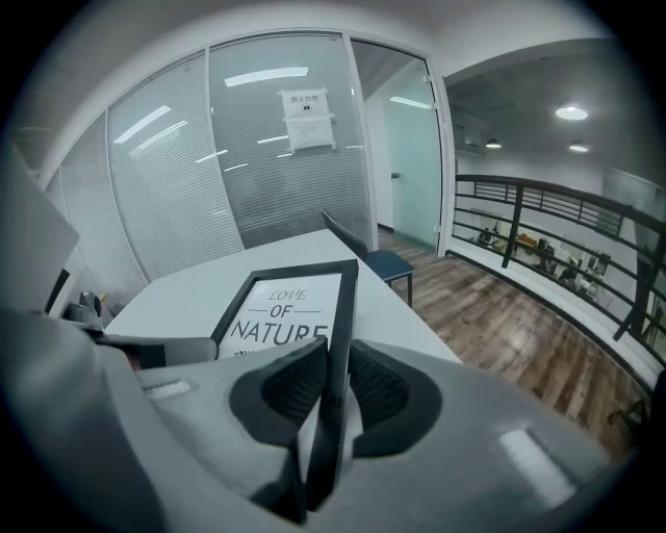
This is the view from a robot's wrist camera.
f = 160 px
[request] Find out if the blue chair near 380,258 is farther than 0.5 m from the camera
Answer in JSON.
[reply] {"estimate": true}
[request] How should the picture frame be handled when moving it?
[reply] Grip it firmly by its border and move it slowly, without pressing on the front panel in case it is breakable.
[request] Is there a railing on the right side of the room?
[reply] Yes, a dark railing runs along the right side.
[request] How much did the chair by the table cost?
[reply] The photo can't tell me that.
